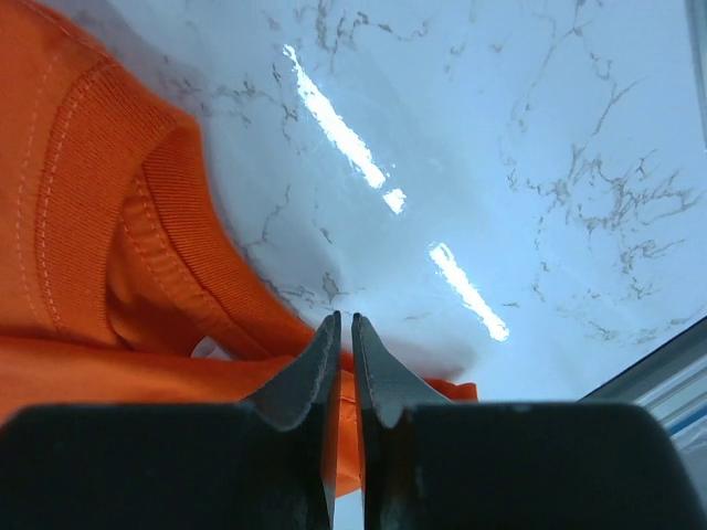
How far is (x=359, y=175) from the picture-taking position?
0.14 meters

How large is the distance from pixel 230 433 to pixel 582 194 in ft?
0.54

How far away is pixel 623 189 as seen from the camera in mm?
169

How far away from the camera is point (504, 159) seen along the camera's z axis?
14.7 centimetres

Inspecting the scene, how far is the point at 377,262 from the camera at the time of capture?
157 millimetres

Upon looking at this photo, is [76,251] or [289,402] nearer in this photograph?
[289,402]

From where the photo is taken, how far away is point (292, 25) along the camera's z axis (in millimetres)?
110

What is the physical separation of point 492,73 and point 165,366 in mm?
137

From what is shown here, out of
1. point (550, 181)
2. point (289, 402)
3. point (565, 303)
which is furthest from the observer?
point (565, 303)

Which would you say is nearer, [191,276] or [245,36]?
[245,36]

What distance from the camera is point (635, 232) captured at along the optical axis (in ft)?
0.60

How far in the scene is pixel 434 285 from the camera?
0.17m

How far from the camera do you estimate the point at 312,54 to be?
0.12 metres

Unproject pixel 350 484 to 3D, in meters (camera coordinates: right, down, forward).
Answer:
(0.000, 0.106, 0.208)

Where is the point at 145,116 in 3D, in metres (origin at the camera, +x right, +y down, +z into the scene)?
(-0.048, -0.035, 0.100)

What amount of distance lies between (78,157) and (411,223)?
100mm

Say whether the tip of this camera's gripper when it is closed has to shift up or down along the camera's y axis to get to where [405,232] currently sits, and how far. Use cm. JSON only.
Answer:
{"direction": "up", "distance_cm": 3.3}

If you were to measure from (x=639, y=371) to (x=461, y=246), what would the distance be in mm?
165

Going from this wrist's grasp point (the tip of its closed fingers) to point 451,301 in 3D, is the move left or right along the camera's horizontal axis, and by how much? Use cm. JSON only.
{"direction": "right", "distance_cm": 4.3}

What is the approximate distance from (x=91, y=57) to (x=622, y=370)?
277mm

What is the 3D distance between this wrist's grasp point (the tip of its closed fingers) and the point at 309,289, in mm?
19

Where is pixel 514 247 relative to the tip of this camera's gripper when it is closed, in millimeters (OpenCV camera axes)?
(66, -28, 21)

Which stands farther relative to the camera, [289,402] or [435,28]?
[435,28]

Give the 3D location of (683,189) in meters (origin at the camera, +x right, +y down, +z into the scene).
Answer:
(0.138, -0.032, 0.177)

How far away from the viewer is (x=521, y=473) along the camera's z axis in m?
0.03

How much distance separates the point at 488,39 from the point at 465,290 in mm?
92

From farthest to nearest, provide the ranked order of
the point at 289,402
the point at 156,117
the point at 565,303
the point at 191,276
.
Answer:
the point at 565,303 > the point at 191,276 > the point at 156,117 > the point at 289,402
